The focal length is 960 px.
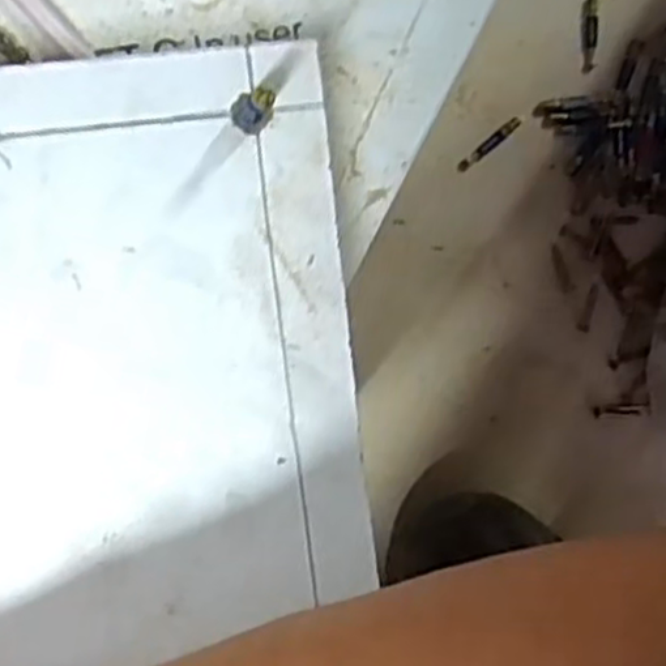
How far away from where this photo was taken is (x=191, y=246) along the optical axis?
27.4cm

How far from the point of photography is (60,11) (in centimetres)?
29.9

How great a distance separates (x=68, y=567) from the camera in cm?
27.7

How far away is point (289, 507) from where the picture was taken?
0.286m

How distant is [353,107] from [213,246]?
0.077 m

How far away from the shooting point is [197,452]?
0.281 m

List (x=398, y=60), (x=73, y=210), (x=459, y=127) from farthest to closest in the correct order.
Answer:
(x=459, y=127)
(x=398, y=60)
(x=73, y=210)

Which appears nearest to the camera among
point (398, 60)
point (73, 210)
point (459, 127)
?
point (73, 210)

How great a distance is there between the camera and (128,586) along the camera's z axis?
28.0cm

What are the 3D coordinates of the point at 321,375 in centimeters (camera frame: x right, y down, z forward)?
(-0.3, 1.3, 28.6)

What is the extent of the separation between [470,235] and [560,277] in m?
0.058

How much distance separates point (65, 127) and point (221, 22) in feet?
0.232

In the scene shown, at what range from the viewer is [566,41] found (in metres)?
0.544

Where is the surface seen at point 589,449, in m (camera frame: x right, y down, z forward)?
(0.149, 0.068, 0.564)

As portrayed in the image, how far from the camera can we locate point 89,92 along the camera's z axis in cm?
26.7

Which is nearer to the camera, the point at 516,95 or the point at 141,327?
the point at 141,327

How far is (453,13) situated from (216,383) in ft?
0.481

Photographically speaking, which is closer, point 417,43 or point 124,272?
point 124,272

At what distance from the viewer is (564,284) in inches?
21.96

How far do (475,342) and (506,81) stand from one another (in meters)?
0.148

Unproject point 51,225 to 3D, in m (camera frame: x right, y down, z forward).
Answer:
(-0.079, -0.030, 0.268)

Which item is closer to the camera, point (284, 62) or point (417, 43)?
point (284, 62)

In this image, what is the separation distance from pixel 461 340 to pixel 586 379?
0.077 meters
